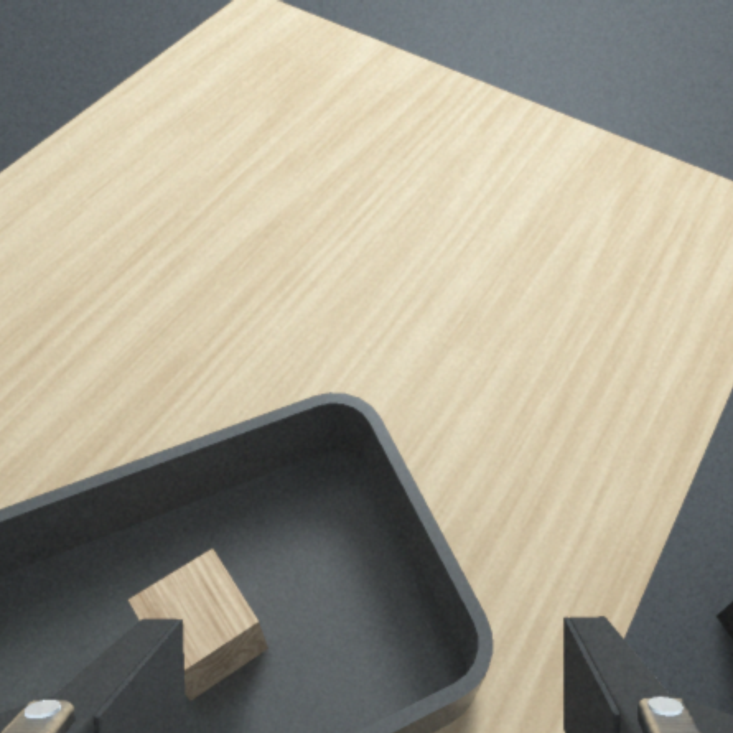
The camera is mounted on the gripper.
how far is the hand from the spot at pixel <700, 478> at the finger tips
Measure in m. Roughly is fine. Digits only.

0.20

if the hand moves 0.08 meters straight ahead, does it still fall short of the spot at pixel <560, 549>

yes

The gripper must shift which way to line up with the cube at <206, 620>, left or right?

left

I need the distance from the fingertips to the tray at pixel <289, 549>. Measure in m. Roughly is fine. Digits only.

0.13

Tell me whether the spot at pixel <560, 549> sits left of the fingers.

no

